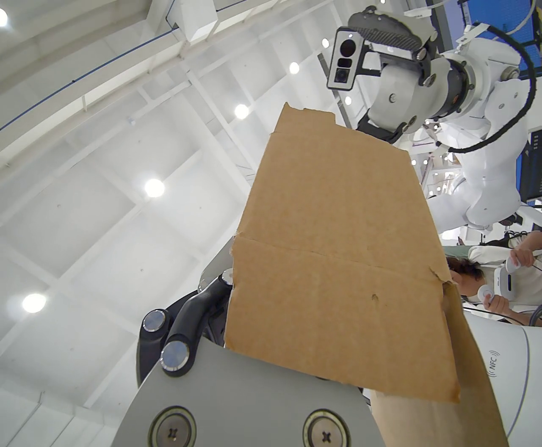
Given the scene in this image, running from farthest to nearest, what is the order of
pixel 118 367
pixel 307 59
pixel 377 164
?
pixel 307 59, pixel 118 367, pixel 377 164

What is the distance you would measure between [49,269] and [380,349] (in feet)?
14.217

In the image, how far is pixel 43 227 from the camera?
288.8 cm

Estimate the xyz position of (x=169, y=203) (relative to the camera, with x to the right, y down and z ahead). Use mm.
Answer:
(-1505, -241, 3548)

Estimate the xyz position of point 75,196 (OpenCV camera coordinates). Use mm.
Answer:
(-2709, -317, 3018)

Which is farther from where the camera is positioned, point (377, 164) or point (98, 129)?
point (98, 129)

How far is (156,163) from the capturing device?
3435 mm

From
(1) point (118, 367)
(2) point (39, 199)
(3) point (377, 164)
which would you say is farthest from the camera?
(1) point (118, 367)

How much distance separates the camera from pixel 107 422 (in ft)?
11.459

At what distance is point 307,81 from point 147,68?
339.5cm

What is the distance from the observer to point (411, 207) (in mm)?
86

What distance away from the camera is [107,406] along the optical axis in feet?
11.351

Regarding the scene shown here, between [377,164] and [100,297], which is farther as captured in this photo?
[100,297]

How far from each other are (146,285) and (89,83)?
3.129 m

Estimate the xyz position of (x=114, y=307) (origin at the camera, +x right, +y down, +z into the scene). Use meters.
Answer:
(-2.314, 1.480, 3.325)

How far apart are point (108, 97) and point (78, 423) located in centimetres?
561.5

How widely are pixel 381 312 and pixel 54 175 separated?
4111 millimetres

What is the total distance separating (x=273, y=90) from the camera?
4.248 meters

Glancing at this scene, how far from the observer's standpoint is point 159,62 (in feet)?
10.432

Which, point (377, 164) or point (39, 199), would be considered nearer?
point (377, 164)

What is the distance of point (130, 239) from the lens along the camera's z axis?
131.25 inches

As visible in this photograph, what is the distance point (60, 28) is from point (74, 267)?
10.827 feet

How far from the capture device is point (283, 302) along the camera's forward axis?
6.2 cm
